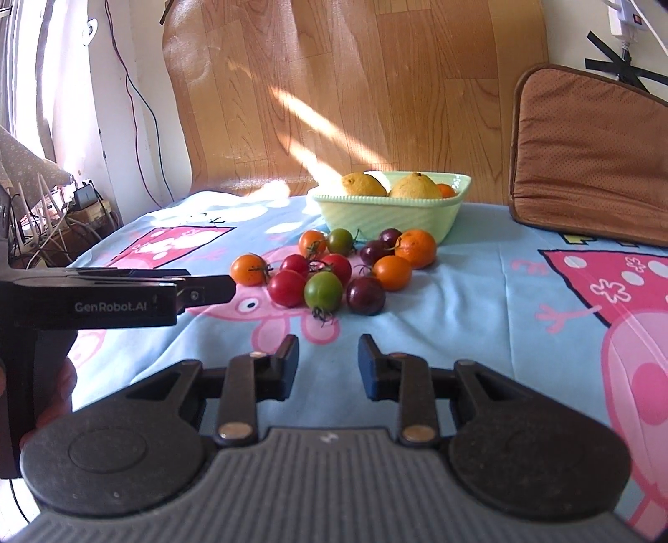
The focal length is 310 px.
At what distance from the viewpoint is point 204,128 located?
629 millimetres

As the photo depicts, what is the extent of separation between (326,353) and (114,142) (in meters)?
0.78

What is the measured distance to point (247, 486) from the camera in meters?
0.04

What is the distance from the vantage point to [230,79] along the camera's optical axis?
538 millimetres

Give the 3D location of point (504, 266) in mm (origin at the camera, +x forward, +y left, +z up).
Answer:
(253, -164, 1)

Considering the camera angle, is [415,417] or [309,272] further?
[309,272]

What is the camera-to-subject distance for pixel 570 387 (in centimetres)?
12.7

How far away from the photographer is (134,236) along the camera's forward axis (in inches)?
19.79

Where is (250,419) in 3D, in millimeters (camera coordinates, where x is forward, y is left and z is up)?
(60, 16, -33)

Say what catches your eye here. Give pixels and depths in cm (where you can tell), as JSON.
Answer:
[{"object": "small orange fruit", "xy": [446, 190]}, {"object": "green tomato", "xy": [323, 291], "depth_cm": 22.5}]

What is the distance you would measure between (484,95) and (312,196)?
32.8cm

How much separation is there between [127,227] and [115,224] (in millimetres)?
210

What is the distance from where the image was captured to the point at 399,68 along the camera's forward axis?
40.8 centimetres

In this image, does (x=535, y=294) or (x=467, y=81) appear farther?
(x=467, y=81)

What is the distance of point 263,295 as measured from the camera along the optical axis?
269mm

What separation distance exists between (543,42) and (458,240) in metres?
0.36

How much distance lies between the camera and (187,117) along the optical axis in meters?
0.63

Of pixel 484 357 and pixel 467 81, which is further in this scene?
pixel 467 81
